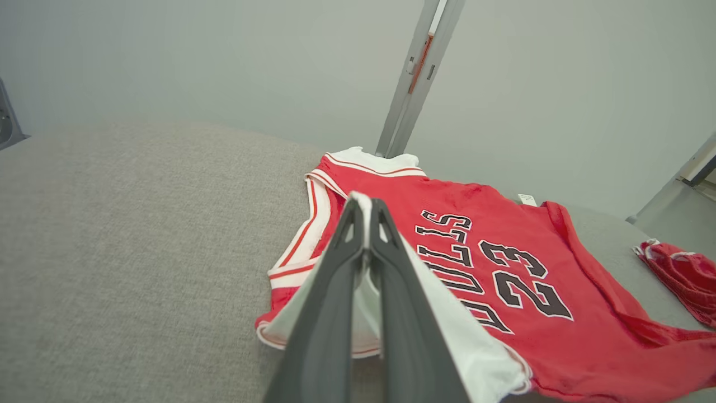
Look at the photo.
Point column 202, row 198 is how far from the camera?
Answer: 269mm
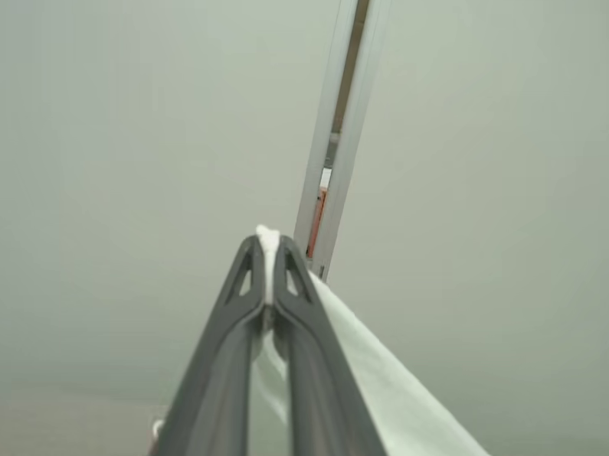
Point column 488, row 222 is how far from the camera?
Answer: 797mm
